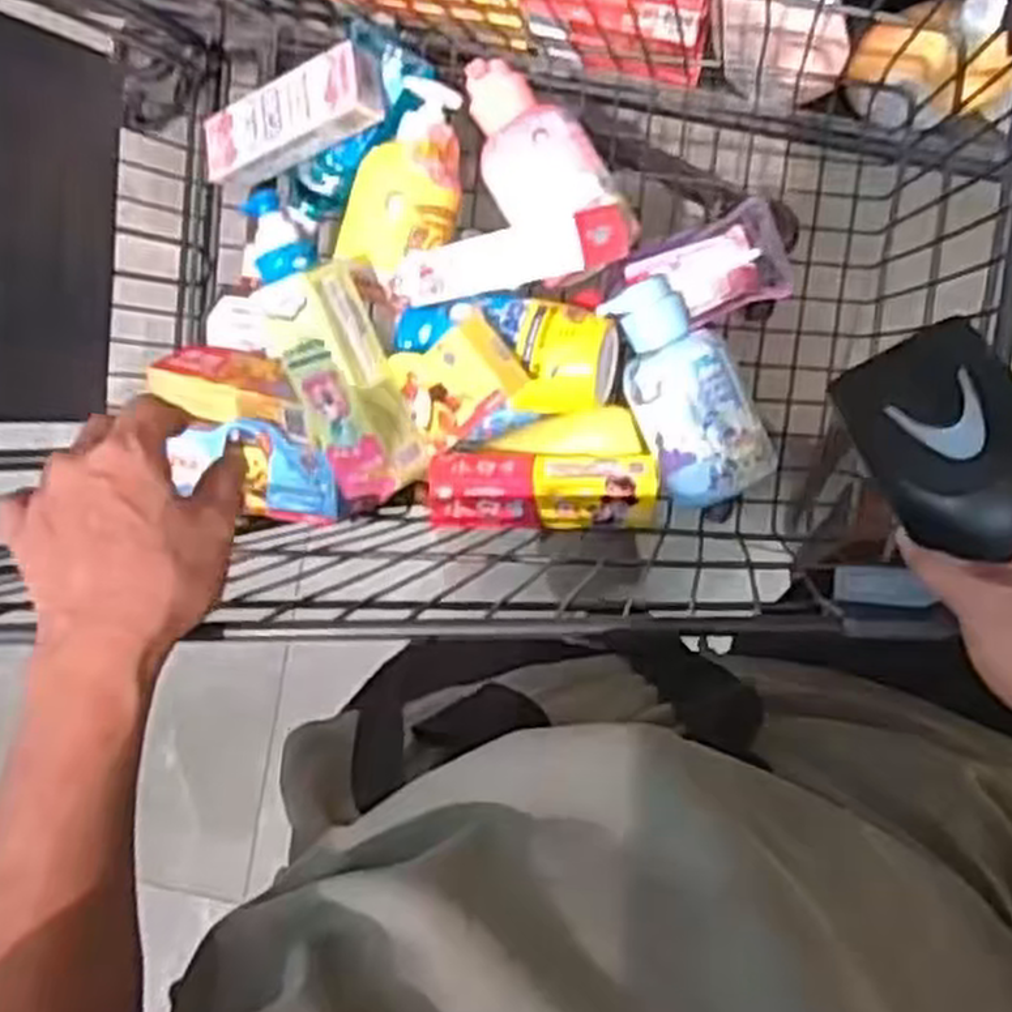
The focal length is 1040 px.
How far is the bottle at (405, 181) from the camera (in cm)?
77.1
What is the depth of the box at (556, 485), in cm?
74.5
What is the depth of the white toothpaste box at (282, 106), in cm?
78.6
